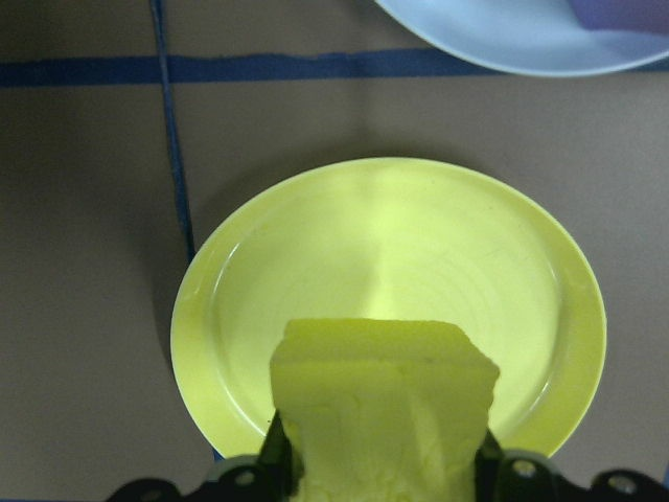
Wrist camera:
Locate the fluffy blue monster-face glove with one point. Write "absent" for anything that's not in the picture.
absent
